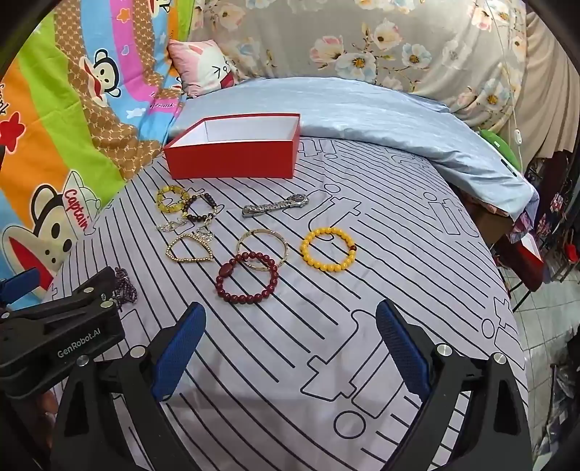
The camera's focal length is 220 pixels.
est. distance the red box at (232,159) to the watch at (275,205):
115 mm
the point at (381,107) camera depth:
689 mm
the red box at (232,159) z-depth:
334 mm
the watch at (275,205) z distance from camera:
302 mm
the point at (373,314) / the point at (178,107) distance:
810 mm
